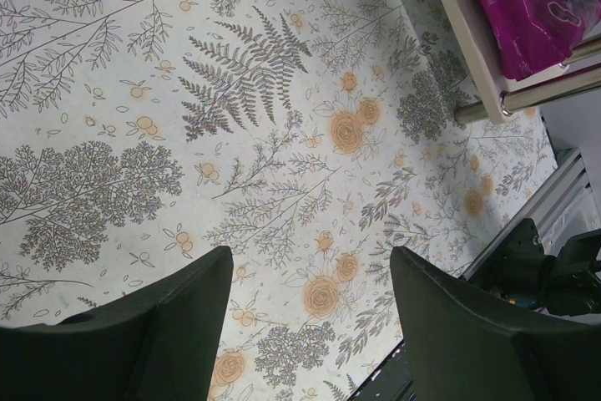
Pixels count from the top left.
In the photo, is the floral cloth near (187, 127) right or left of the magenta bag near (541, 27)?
left
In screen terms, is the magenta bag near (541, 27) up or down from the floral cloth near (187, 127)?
up
